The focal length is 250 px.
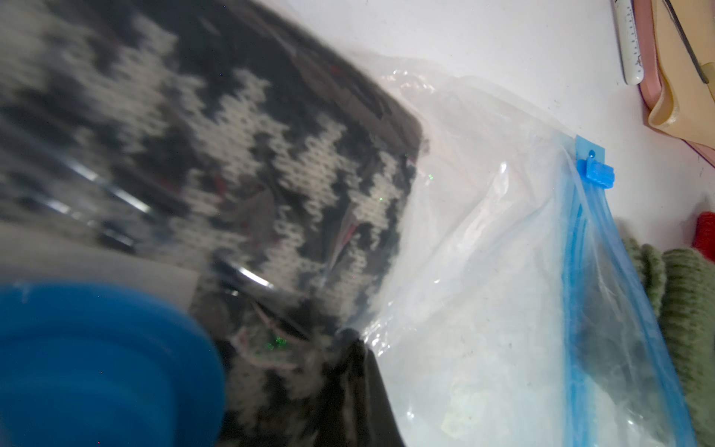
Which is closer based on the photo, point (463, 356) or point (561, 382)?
point (463, 356)

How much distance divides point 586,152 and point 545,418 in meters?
0.17

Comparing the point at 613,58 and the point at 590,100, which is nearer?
the point at 590,100

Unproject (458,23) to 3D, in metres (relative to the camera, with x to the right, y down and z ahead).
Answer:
(0.060, -0.107, 0.146)

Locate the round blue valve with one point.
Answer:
[97, 368]

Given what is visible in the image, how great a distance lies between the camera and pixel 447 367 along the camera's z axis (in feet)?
0.39

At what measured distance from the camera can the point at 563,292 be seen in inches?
6.32

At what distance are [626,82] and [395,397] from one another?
345 millimetres

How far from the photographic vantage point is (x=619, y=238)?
19.7 cm

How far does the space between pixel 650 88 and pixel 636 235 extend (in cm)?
14.4

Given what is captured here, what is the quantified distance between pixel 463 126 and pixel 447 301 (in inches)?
3.42

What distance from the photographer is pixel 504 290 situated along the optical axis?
0.454 feet

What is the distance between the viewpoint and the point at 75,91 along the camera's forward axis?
5.0cm

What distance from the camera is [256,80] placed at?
0.06 metres

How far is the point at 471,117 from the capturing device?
5.53 inches

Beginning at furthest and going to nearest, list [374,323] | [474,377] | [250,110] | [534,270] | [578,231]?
[578,231], [534,270], [474,377], [374,323], [250,110]

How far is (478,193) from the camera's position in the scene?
133mm

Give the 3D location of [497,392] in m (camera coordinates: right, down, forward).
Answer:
(0.074, 0.085, 0.130)
